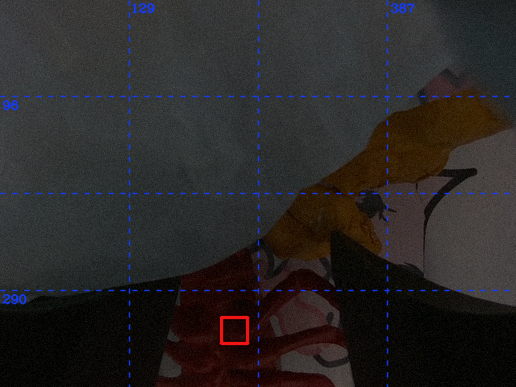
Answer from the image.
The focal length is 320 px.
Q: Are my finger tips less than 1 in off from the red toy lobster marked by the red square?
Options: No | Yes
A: No
